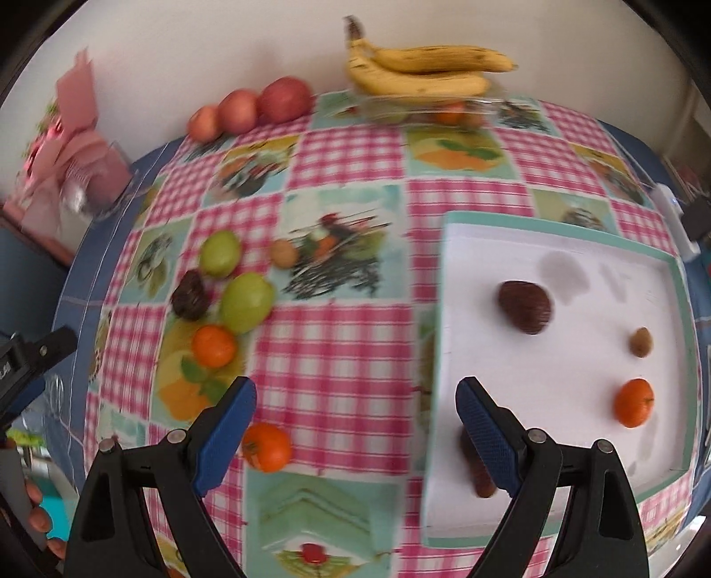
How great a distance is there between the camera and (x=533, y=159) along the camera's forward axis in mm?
226

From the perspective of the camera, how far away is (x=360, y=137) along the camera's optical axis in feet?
0.916

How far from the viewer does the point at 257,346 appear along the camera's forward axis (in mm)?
208

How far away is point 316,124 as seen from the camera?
1.035 ft

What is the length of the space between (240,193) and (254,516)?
32.3 centimetres

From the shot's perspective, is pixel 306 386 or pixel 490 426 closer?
pixel 490 426

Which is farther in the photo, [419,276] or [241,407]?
[419,276]

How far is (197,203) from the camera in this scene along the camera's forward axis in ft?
0.952

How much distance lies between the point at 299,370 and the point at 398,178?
0.637 ft

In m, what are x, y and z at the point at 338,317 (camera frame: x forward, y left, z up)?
(0.205, 0.012, -0.009)

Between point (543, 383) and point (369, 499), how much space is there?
5.79 inches

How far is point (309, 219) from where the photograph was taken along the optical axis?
0.801 ft

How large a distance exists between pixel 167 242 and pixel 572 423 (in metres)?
0.454

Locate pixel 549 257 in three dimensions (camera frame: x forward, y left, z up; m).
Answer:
(0.189, -0.169, 0.042)

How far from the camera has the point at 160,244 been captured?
282 millimetres

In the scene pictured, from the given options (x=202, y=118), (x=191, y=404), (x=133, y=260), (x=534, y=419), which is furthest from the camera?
(x=202, y=118)

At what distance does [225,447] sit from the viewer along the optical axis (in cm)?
7.6
